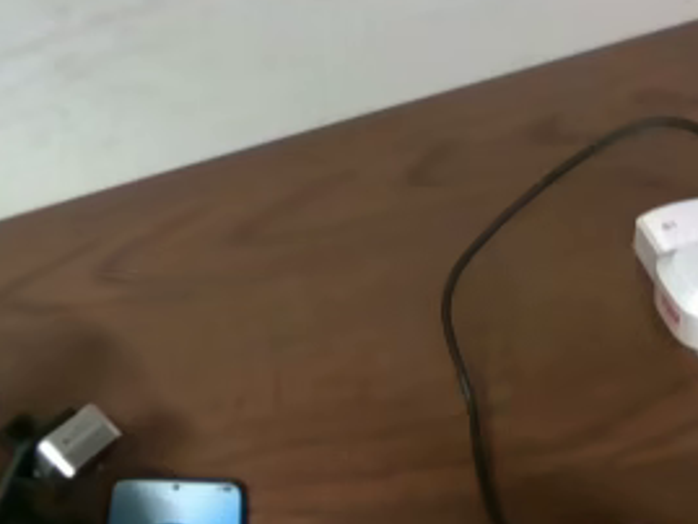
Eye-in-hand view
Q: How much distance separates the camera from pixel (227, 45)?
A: 62.4 cm.
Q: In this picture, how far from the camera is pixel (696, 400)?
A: 45.0 cm.
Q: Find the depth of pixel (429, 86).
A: 67.8 cm.
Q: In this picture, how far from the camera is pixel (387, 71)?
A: 66.1 cm.
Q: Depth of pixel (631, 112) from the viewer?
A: 62.0 cm.
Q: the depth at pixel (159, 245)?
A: 63.5 cm.
